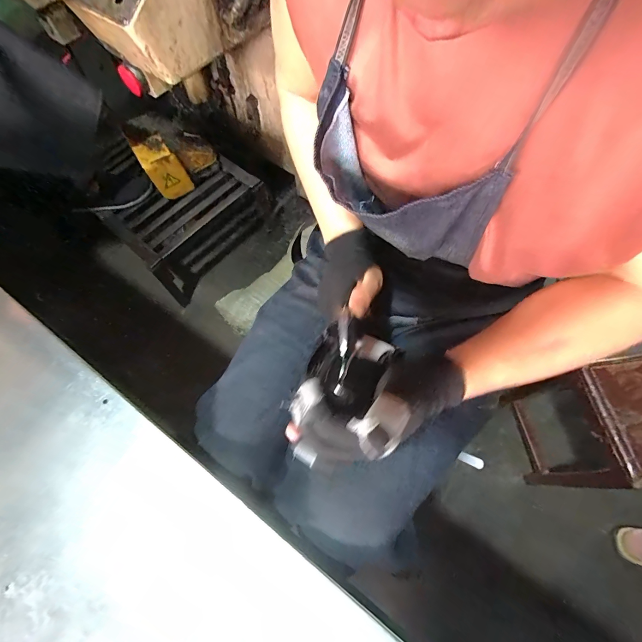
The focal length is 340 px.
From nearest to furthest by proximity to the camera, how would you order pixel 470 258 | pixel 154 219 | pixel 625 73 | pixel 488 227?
pixel 625 73 → pixel 488 227 → pixel 470 258 → pixel 154 219

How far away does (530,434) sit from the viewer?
3.044 feet

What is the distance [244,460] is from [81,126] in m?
1.166

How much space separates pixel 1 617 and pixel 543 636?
1.219 metres

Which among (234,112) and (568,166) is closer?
(568,166)

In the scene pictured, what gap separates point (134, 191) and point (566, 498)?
1.763 meters

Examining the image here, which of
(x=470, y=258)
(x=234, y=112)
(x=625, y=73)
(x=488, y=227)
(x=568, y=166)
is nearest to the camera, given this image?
(x=625, y=73)

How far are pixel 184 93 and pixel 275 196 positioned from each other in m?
0.436

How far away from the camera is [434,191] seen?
0.929 ft

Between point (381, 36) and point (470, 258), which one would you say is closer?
point (381, 36)

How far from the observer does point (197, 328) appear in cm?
126.8

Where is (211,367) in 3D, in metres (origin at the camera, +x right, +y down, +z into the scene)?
(-0.416, 0.177, 1.266)

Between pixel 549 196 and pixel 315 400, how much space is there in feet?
0.745

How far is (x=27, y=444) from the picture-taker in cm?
37.0

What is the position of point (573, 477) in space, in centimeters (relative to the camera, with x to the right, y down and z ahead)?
(62.1, 38.4, 82.5)

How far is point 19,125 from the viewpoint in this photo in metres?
0.837

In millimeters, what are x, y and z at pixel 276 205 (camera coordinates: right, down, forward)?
(-180, -461, 1338)

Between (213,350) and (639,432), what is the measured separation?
3.972 feet

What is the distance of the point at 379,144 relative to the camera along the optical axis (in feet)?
0.929

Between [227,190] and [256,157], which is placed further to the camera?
[256,157]

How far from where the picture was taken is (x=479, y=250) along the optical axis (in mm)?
317

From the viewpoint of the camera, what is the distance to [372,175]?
0.312m

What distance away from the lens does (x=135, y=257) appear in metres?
1.228
